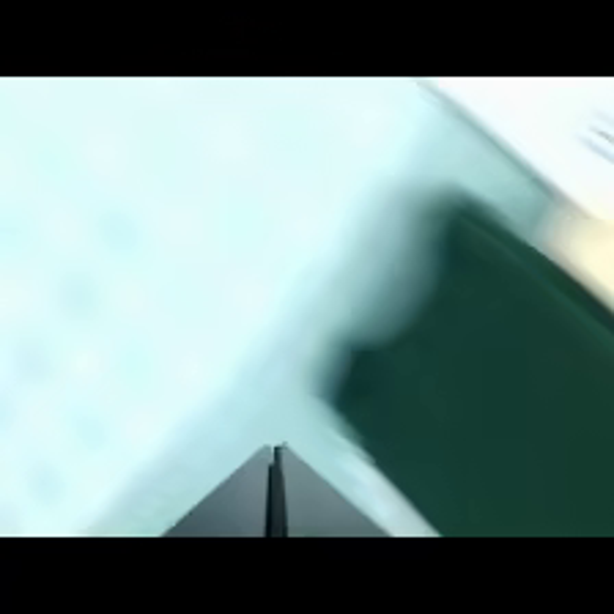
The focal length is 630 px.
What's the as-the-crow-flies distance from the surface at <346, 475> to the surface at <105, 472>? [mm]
Straight line: 218 mm.
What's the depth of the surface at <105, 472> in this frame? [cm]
It's 55.2 cm away.
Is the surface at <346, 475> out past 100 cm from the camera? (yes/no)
no
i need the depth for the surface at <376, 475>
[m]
I'd say 0.462 m.
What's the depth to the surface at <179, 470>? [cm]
Somewhere near 52.6 cm.
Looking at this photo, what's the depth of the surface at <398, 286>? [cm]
That's 44.8 cm.
